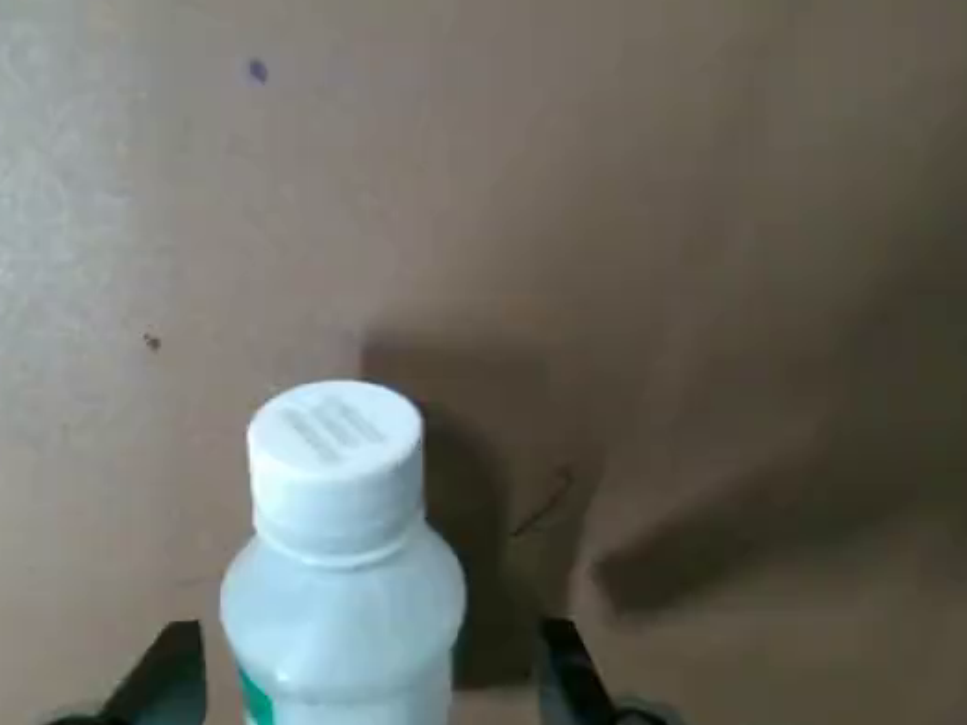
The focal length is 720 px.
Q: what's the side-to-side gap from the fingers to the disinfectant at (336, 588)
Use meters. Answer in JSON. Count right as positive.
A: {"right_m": -0.004}
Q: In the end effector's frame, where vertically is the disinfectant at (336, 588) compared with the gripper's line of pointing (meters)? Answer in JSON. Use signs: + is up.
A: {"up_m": 0.026}
